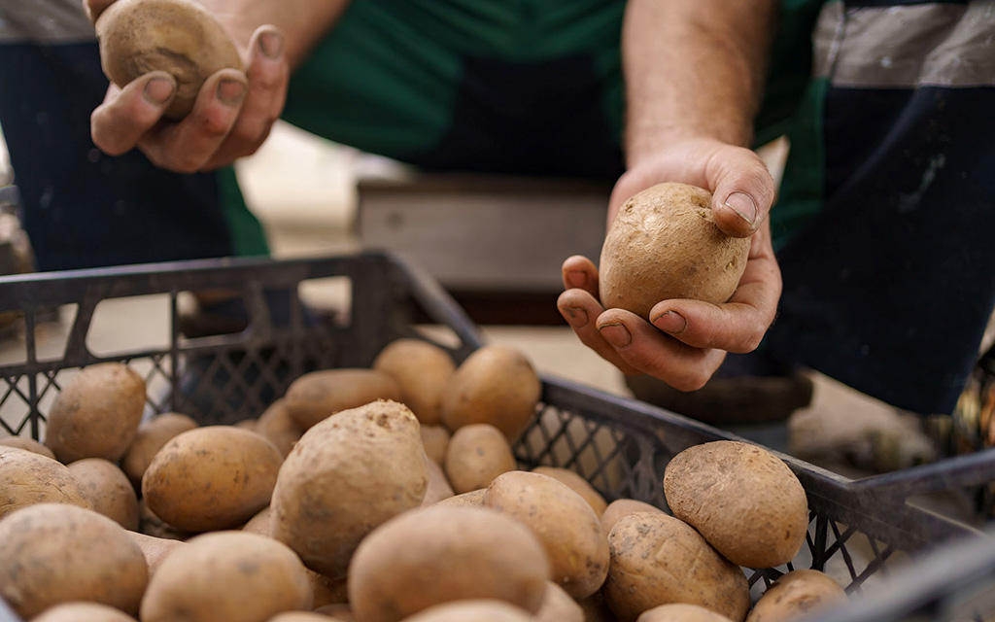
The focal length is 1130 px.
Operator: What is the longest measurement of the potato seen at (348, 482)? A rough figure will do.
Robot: 83 mm.
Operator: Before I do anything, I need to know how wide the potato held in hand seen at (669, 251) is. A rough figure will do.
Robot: 83 mm.
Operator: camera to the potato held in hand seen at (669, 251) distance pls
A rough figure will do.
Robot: 613 mm.
